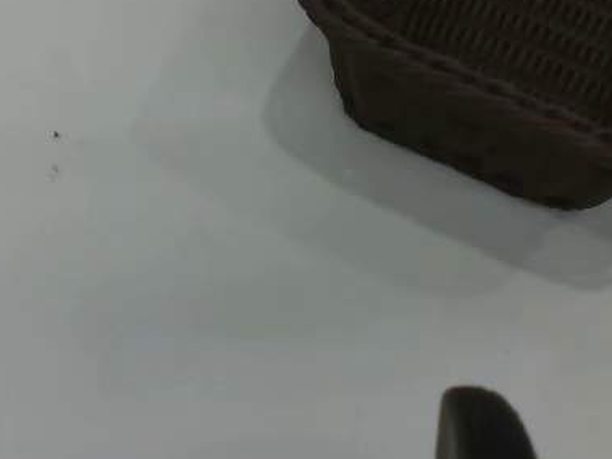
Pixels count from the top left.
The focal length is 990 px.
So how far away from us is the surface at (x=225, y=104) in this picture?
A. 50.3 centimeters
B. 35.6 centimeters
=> A
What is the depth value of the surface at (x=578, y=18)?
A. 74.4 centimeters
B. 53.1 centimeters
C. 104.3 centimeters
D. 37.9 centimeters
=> B
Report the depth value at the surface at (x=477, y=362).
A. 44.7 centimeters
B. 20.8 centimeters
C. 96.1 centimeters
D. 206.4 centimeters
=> A
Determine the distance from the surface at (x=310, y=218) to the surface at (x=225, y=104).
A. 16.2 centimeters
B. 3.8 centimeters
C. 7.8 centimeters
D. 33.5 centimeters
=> C
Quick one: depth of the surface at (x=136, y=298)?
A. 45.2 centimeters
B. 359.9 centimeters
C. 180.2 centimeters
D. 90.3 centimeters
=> A
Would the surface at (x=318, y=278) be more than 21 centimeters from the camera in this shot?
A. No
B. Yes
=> B
